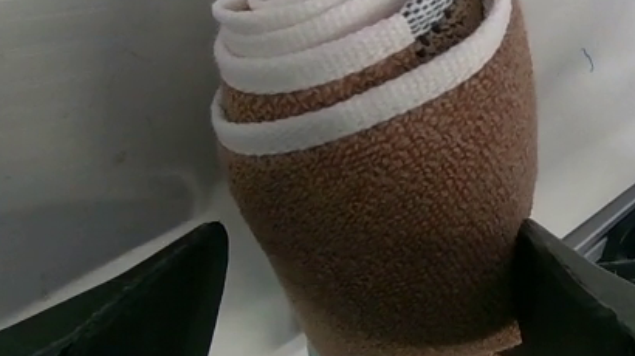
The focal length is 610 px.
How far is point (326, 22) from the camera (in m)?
0.099
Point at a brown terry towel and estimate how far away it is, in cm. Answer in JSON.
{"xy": [377, 106], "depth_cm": 10.2}
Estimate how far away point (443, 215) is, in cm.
11.3
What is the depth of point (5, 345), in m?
0.076
